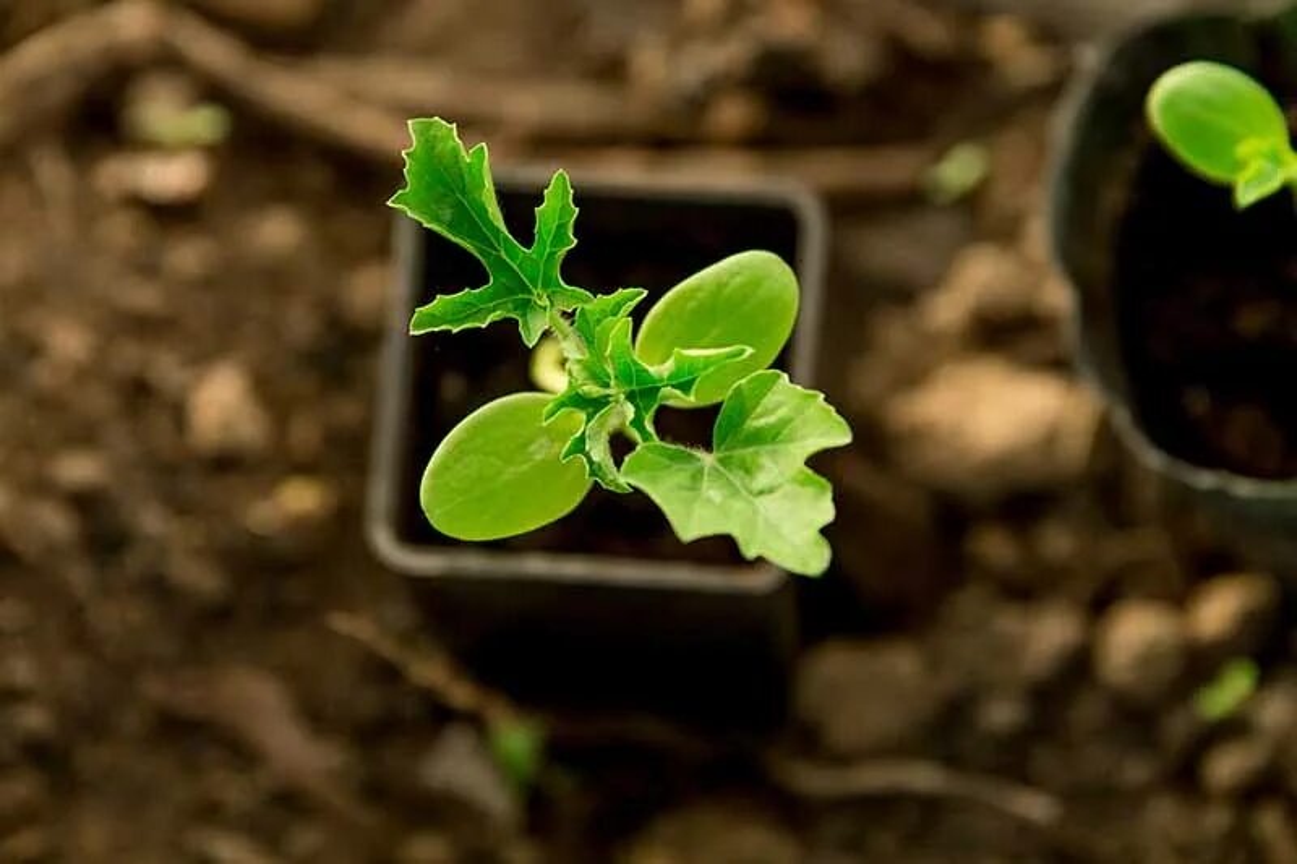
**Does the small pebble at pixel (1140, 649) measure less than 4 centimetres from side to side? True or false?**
True

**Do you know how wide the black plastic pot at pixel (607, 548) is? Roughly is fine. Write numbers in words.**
Eight centimetres

